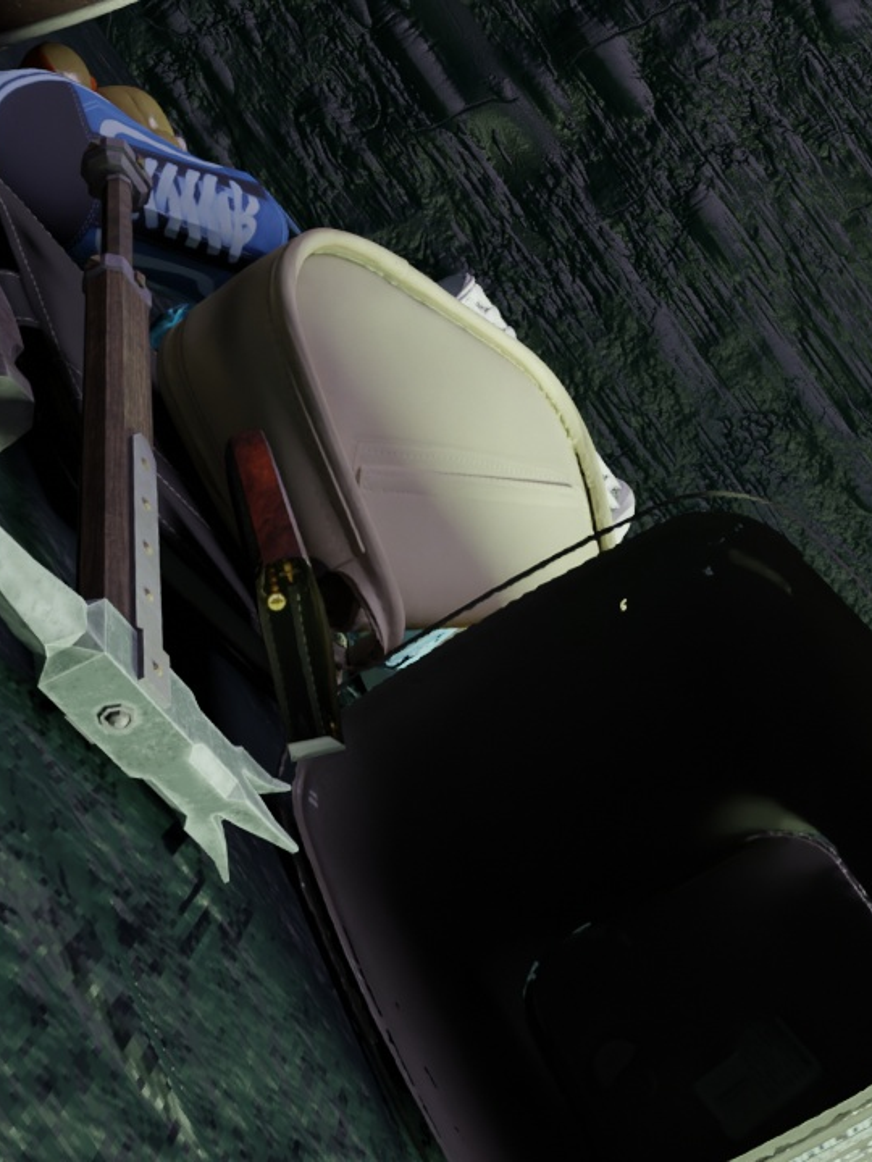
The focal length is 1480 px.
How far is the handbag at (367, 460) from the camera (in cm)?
67.0
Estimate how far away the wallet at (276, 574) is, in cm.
49.5
